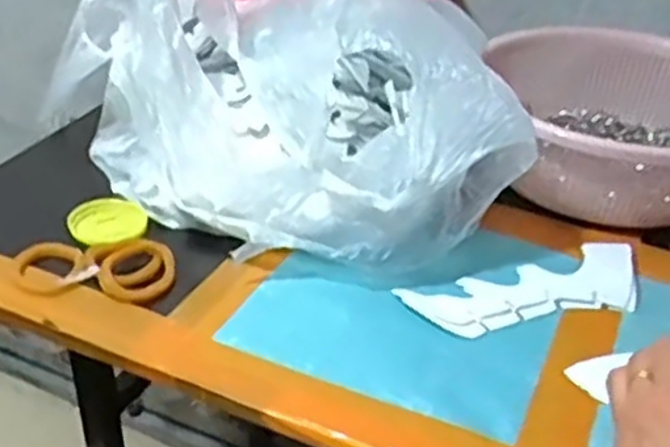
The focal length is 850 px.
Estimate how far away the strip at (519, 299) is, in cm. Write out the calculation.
Opposite edges: (403, 304), (634, 265)
Real span ≈ 18.5 cm
Span in the image = √((634 − 403)² + (304 − 265)²) = 234 px
Depth = focal length × real span ÷ span in the image = 850 × 18.5 ÷ 234 = 67.2 cm
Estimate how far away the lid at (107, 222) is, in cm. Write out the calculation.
Opposite edges: (67, 228), (147, 214)
Real span ≈ 7.2 cm
Span in the image = √((147 − 67)² + (228 − 214)²) = 81 px
Depth = focal length × real span ÷ span in the image = 850 × 7.2 ÷ 81 = 75.6 cm
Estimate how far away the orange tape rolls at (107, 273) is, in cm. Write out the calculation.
Opposite edges: (13, 271), (176, 271)
Real span ≈ 13.3 cm
Span in the image = 176 − 13 = 163 px
Depth = focal length × real span ÷ span in the image = 850 × 13.3 ÷ 163 = 69.4 cm
